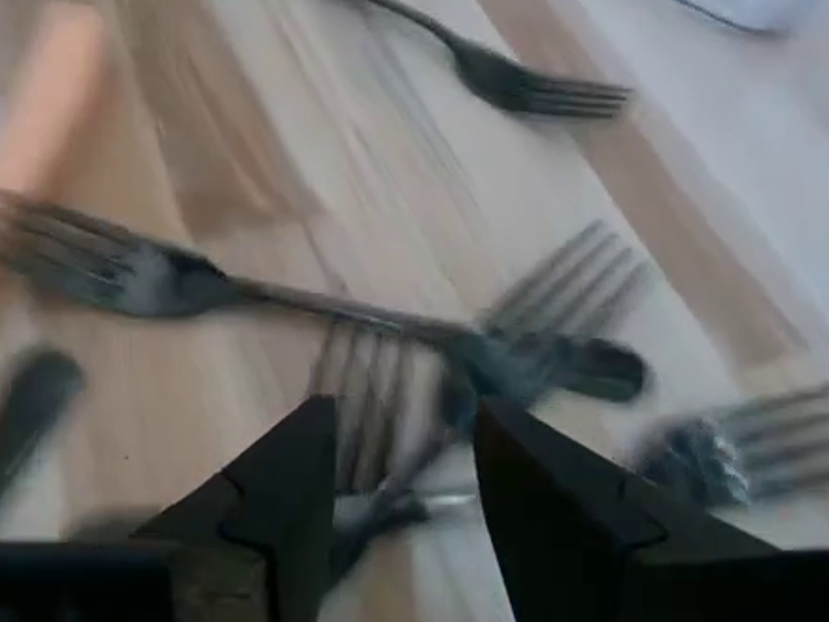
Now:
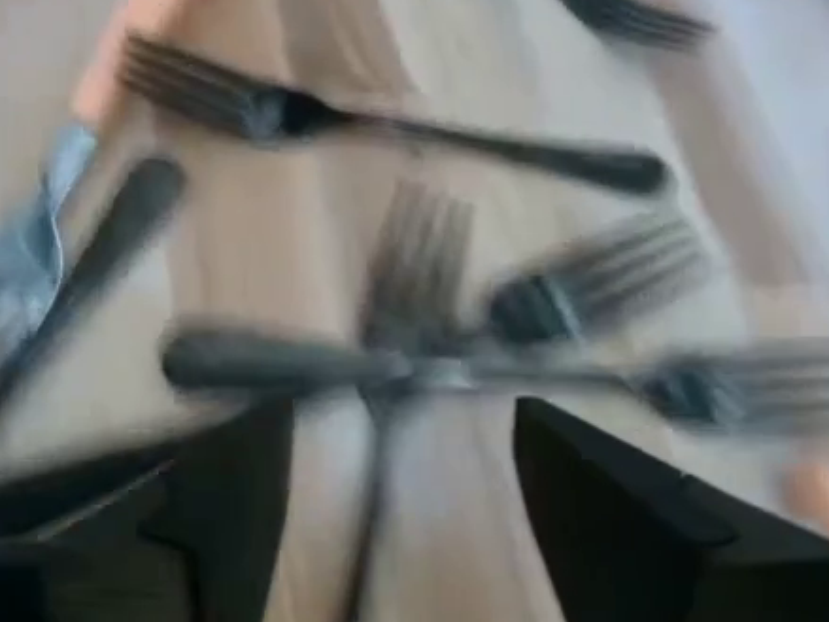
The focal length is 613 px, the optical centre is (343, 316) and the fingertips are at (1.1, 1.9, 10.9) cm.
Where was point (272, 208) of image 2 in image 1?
[182, 391]
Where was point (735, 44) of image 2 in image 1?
[659, 102]
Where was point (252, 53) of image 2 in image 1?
[137, 206]
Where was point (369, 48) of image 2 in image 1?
[266, 175]
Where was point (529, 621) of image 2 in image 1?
out of view
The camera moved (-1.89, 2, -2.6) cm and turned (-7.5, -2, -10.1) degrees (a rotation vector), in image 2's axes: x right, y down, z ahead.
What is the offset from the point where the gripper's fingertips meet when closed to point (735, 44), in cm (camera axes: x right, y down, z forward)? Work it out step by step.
Match in image 1: (659, 102)
Lens distortion: small, but the shift is too small to rely on once the turn is undone
Depth by eye ≈ 23.7 cm
Right of the camera ≈ 15.4 cm
Down from the camera ≈ -10.7 cm
From the fingertips = (right, down, depth) − fingertips = (15.4, -10.7, 23.7) − (1.1, 1.9, 10.9) = (14.3, -12.6, 12.8) cm
Would the fingertips close on that exact spot? no
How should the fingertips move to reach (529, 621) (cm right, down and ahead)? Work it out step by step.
Match in image 1: out of view, so can't triangulate
Depth by eye ≈ 15.6 cm
Right of the camera = (x − centre x) × depth ÷ focal length = (529 − 343) × 15.6 ÷ 613 = 4.7 cm
Down from the camera = (y − centre y) × depth ÷ focal length = (621 − 316) × 15.6 ÷ 613 = 7.8 cm
From the fingertips = (right, down, depth) − fingertips = (4.7, 7.8, 15.6) − (1.1, 1.9, 10.9) = (3.6, 5.9, 4.7) cm
Would the fingertips close on that exact spot? no
